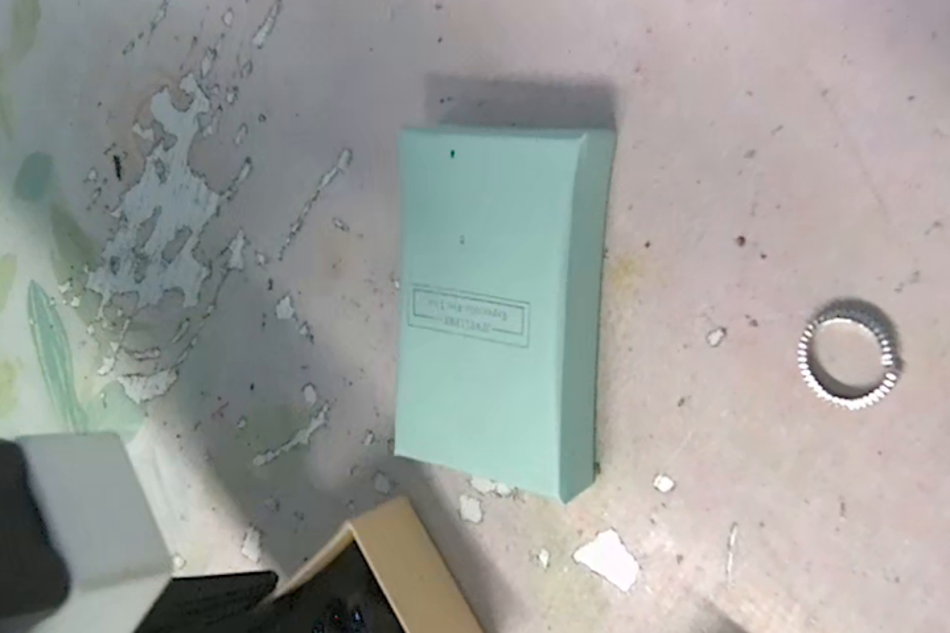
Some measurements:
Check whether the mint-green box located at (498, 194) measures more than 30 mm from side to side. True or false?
True.
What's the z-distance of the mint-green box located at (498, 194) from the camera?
206 mm.
